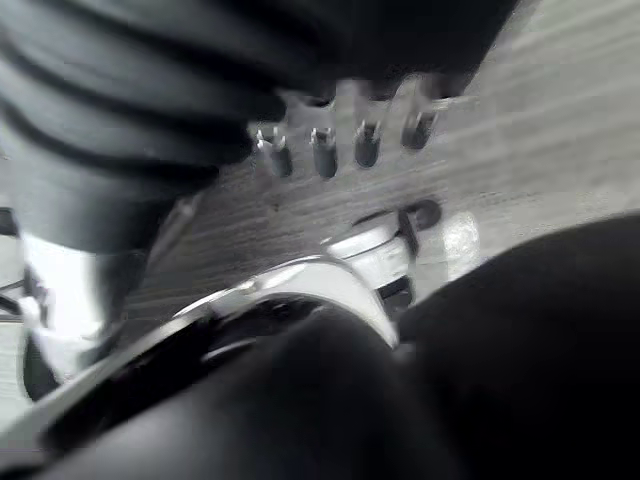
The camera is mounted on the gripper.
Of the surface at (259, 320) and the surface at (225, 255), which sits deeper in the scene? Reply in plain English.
Between the surface at (259, 320) and the surface at (225, 255), the greater distance from the camera belongs to the surface at (225, 255).
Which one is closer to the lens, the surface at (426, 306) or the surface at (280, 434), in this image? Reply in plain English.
Looking at the surface at (426, 306) and the surface at (280, 434), the camera sits closer to the surface at (280, 434).
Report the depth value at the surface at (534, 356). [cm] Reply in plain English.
The distance from the camera to the surface at (534, 356) is 9.0 centimetres.
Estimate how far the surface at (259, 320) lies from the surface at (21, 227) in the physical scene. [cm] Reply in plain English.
The segment joining the surface at (21, 227) and the surface at (259, 320) has a length of 11.5 centimetres.
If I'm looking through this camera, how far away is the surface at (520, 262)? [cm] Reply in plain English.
The distance between the lens and the surface at (520, 262) is 11.9 centimetres.
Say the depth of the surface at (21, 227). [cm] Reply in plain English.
The camera's distance to the surface at (21, 227) comes out to 13.0 centimetres.
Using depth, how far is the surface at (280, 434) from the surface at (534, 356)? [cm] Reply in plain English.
Measured point to point, the surface at (280, 434) and the surface at (534, 356) are 7.7 centimetres apart.
